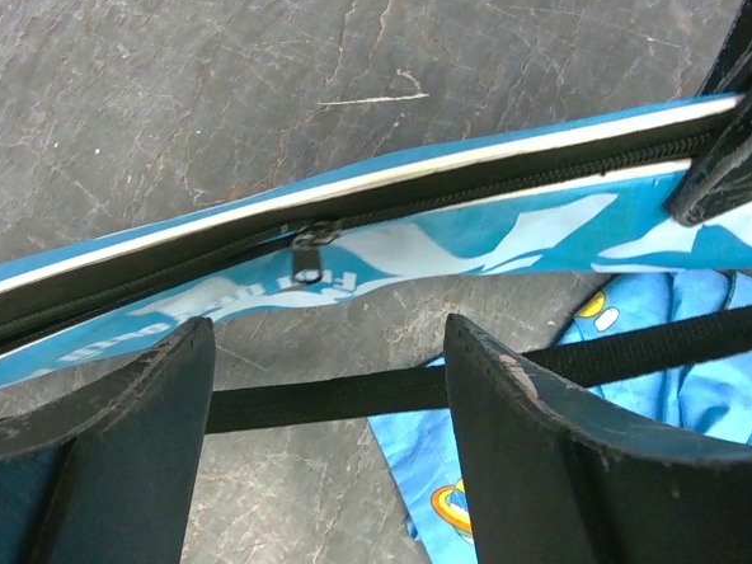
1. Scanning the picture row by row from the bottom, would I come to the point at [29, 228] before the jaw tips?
No.
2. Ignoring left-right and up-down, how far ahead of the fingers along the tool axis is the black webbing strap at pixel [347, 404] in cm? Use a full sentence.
The black webbing strap at pixel [347, 404] lies ahead of the gripper tips, along the gripper axis, by 5.2cm.
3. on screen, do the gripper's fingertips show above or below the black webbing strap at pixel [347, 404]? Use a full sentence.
In the frame, the gripper's fingertips are above the black webbing strap at pixel [347, 404].
